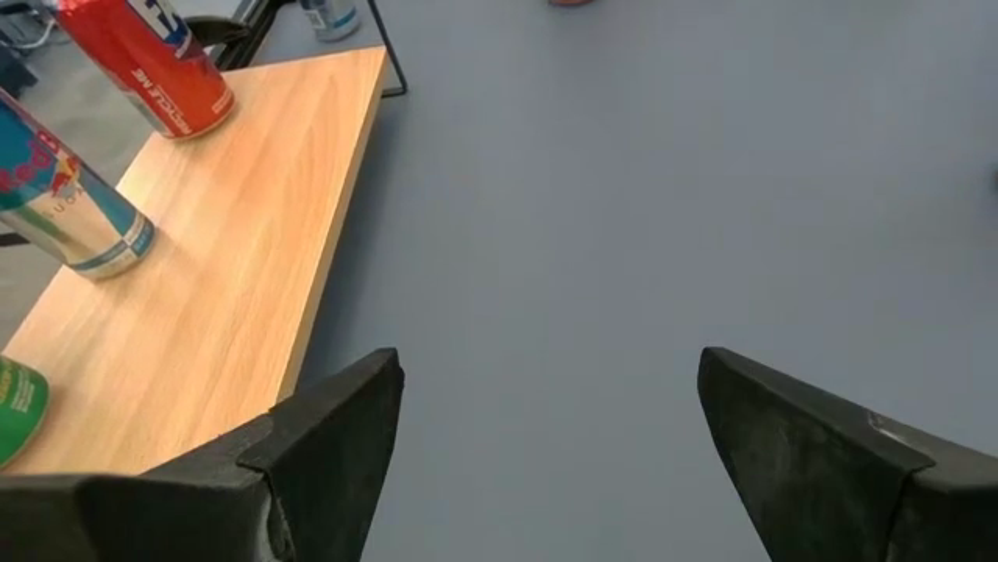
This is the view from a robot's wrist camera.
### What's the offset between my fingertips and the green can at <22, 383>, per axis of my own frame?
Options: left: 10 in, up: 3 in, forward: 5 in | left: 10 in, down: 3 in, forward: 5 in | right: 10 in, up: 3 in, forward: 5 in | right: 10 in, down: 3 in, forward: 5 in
left: 10 in, down: 3 in, forward: 5 in

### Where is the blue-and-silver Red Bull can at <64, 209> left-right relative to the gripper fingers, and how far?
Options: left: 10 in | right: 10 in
left: 10 in

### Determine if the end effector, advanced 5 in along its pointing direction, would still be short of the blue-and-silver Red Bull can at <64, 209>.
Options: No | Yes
Yes

